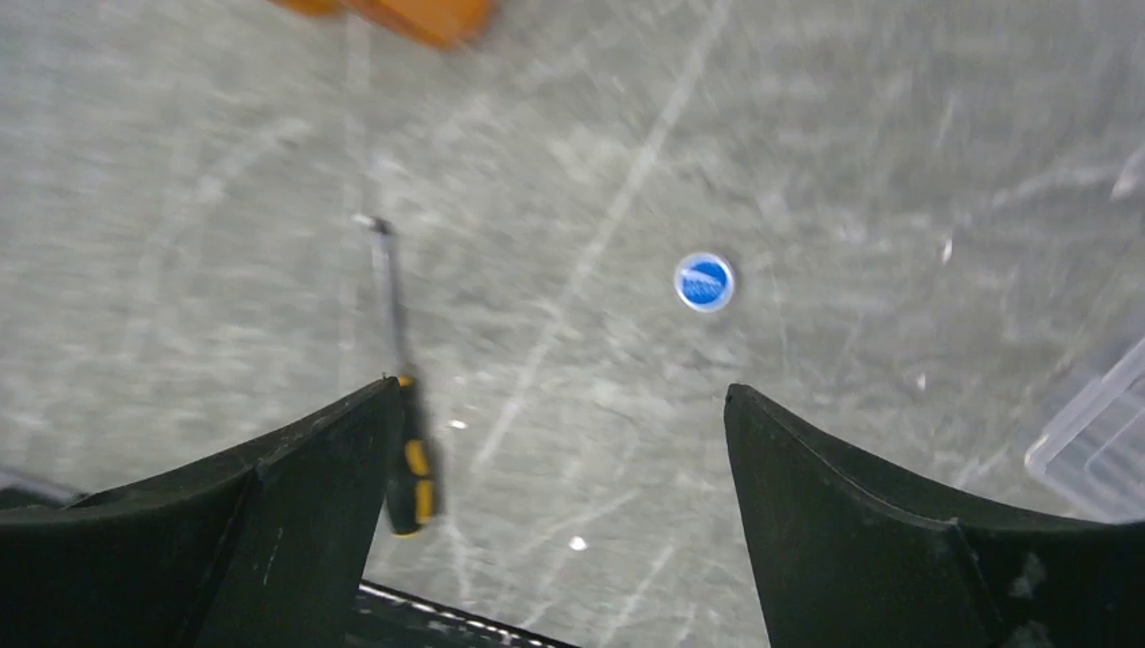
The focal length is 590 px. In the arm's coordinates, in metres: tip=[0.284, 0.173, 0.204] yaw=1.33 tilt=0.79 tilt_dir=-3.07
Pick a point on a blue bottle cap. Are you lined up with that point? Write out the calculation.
Blue bottle cap: at (705, 280)
Where the gripper would land, going straight down: (676, 312)
Gap right in the picture ≈ 0.017 m
Gap up in the picture ≈ 0.020 m
Picture right, in the arm's axes = (cos(yaw), sin(yaw)) = (cos(1.33), sin(1.33)) = (0.238, 0.971)
Picture up, in the arm's axes = (-sin(yaw), cos(yaw)) = (-0.971, 0.238)
Move = gap right · picture right + gap up · picture up = 0.017 · (0.238, 0.971) + 0.020 · (-0.971, 0.238) = (-0.015, 0.021) m
Target = tip + move = (0.284, 0.173) + (-0.015, 0.021) = (0.269, 0.194) m
Length of the move = √((-0.015)² + 0.021²) = 0.026 m
Lined up (within 0.02 m)? 0.026 ≥ 0.02, so no
